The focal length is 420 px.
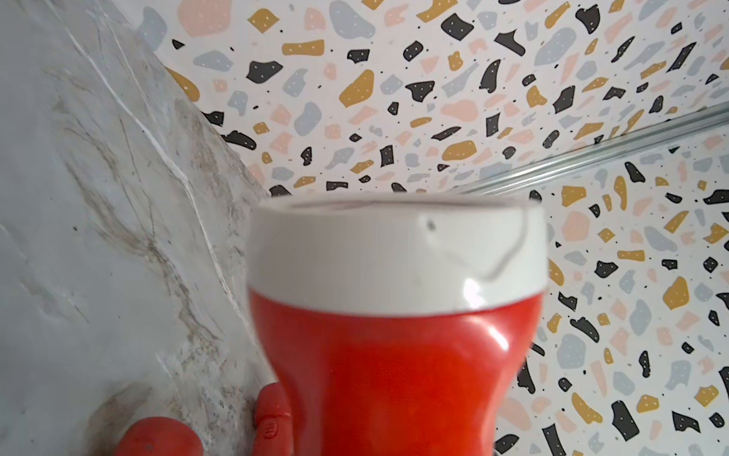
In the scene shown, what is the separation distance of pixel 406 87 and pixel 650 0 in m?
0.348

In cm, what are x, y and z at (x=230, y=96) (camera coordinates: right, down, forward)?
(-16.6, -15.4, 54.2)

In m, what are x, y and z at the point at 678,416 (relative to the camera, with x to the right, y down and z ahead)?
(0.530, 0.296, 0.680)

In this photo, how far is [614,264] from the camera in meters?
0.783

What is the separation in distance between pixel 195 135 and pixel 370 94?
24.1 cm

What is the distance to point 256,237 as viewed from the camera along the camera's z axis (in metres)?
0.063

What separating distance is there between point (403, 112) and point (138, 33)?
0.354 metres

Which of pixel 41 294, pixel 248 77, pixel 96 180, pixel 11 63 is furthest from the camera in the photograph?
pixel 248 77

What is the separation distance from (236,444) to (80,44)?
325mm

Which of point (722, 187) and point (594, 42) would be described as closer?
point (594, 42)

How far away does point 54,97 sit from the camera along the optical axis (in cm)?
28.0

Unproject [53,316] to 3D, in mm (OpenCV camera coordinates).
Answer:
(-166, 44, 234)

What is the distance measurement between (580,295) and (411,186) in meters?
0.373

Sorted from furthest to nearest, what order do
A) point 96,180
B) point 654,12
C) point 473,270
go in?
point 654,12 > point 96,180 > point 473,270

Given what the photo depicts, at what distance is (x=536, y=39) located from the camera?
0.575 m

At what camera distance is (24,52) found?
0.872ft

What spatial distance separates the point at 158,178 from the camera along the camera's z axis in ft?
1.226

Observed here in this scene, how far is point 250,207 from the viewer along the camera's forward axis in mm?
578

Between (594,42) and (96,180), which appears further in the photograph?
(594,42)

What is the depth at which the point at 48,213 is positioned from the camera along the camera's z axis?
0.248 meters

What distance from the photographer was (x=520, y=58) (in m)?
0.595

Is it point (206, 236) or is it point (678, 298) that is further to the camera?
point (678, 298)

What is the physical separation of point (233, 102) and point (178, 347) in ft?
1.052
